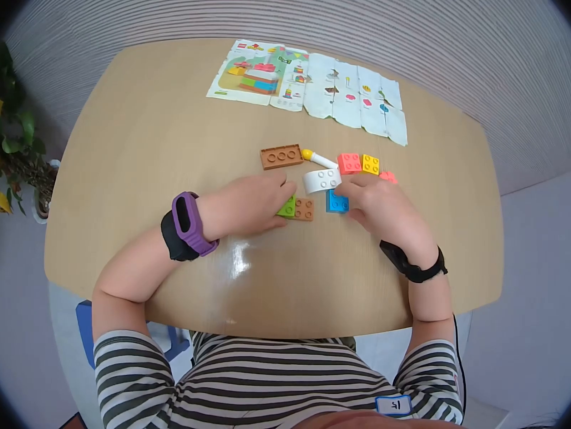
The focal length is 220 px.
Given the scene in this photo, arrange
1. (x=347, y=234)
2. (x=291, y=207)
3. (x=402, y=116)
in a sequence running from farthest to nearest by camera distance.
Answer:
(x=402, y=116) → (x=347, y=234) → (x=291, y=207)

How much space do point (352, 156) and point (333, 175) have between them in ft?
0.179

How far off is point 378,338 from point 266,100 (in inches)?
49.19

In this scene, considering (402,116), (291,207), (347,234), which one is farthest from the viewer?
(402,116)

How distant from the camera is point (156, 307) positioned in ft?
0.880

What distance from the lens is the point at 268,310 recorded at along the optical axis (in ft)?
0.990

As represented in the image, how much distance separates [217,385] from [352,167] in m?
0.353

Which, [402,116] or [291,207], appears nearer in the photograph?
[291,207]

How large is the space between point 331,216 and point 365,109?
0.241 m

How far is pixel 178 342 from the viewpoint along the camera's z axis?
2.476 ft

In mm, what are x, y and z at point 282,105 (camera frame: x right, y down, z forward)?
(-6, -196, 362)

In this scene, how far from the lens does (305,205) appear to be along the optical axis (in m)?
0.324

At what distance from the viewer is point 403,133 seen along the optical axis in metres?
0.399

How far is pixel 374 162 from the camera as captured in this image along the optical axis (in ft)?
1.140

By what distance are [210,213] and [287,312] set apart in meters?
0.187

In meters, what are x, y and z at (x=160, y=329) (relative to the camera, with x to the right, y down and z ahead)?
(-0.717, 0.651, 0.978)

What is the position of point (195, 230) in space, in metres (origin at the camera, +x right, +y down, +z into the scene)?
(-0.085, 0.015, 0.194)

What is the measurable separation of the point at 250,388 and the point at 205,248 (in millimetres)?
156

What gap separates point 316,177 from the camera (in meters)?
0.328

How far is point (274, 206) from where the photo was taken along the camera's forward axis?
0.257 meters

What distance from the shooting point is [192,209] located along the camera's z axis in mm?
203

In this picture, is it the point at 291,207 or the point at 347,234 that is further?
the point at 347,234
